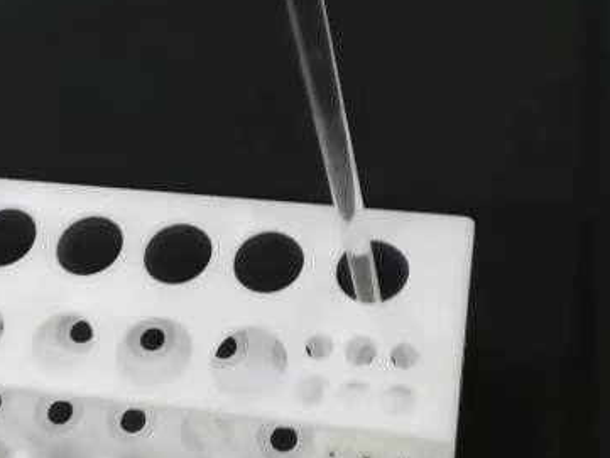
* **range to the point at [59, 299]:** 31.7 cm
* **range to the point at [592, 196]:** 41.0 cm
* **range to the point at [213, 284]:** 31.4 cm
* **range to the point at [7, 379]:** 30.6 cm
* **range to the point at [340, 438]:** 29.9 cm
* **range to the point at [330, 396]:** 29.5 cm
